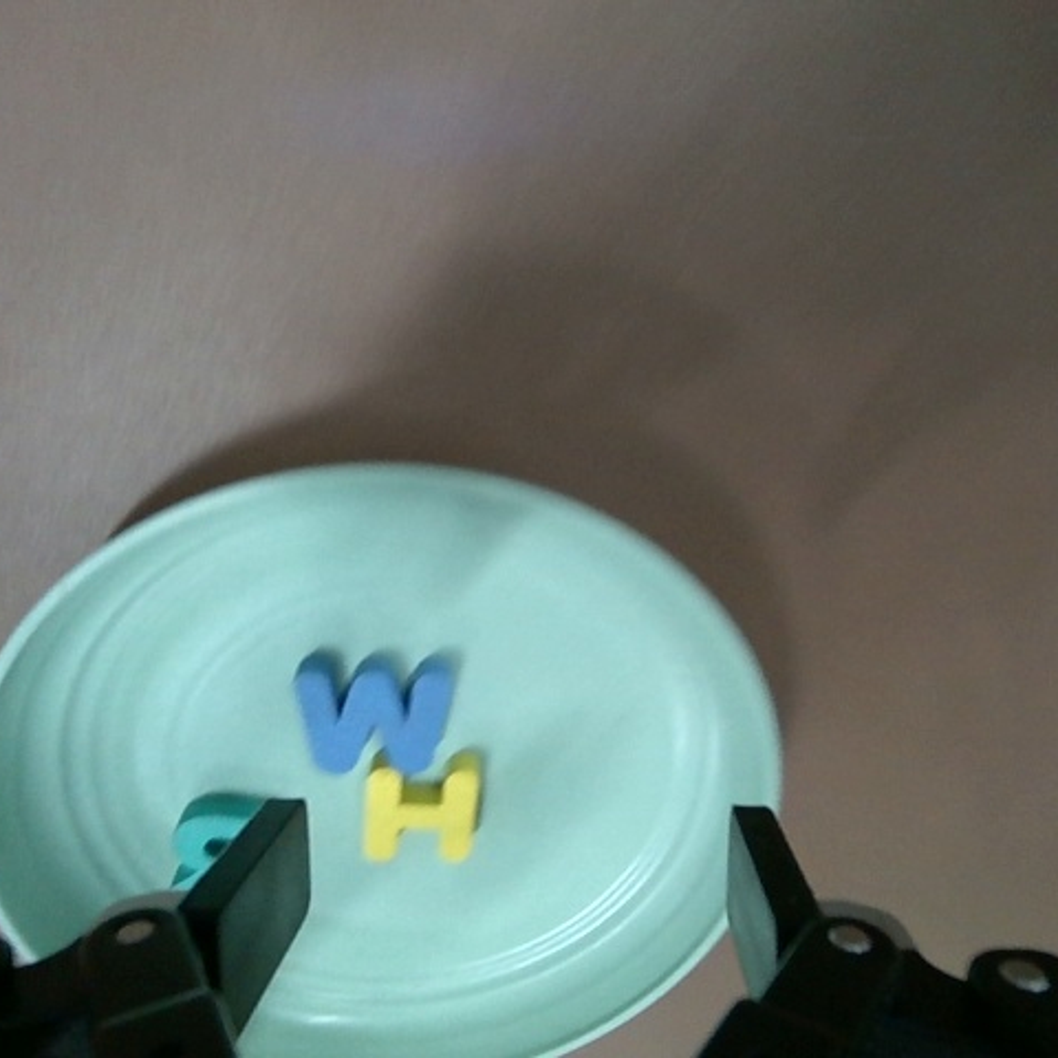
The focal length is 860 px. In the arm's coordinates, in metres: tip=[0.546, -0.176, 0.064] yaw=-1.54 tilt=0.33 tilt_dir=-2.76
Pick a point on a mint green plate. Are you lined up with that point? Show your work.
Mint green plate: at (589, 640)
Going straight down, the gripper lands at: (503, 677)
Gap right in the picture ≈ 0.022 m
Gap up in the picture ≈ 0.010 m
Picture right, in the arm's axes = (cos(yaw), sin(yaw)) = (cos(-1.54), sin(-1.54)) = (0.031, -1.000)
Picture up, in the arm's axes = (-sin(yaw), cos(yaw)) = (1.000, 0.031)
Move = gap right × picture right + gap up × picture up = 0.022 × (0.031, -1.000) + 0.010 × (1.000, 0.031) = (0.011, -0.022) m
New position = tip + move = (0.546, -0.176) + (0.011, -0.022) = (0.557, -0.198) m
Length of the move = √(0.011² + (-0.022)²) = 0.025 m
Lined up (within 0.02 m)? 0.025 ≥ 0.02, so no
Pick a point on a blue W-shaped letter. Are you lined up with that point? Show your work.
Blue W-shaped letter: at (373, 706)
Going straight down, the gripper lands at: (503, 677)
Gap right in the picture ≈ -0.033 m
Gap up in the picture ≈ -0.001 m
Picture right, in the arm's axes = (cos(yaw), sin(yaw)) = (cos(-1.54), sin(-1.54)) = (0.031, -1.000)
Picture up, in the arm's axes = (-sin(yaw), cos(yaw)) = (1.000, 0.031)
Move = gap right × picture right + gap up × picture up = -0.033 × (0.031, -1.000) + (-0.001) × (1.000, 0.031) = (-0.002, 0.033) m
New position = tip + move = (0.546, -0.176) + (-0.002, 0.033) = (0.544, -0.143) m
Length of the move = √((-0.002)² + 0.033²) = 0.033 m
Lined up (within 0.02 m)? 0.033 ≥ 0.02, so no
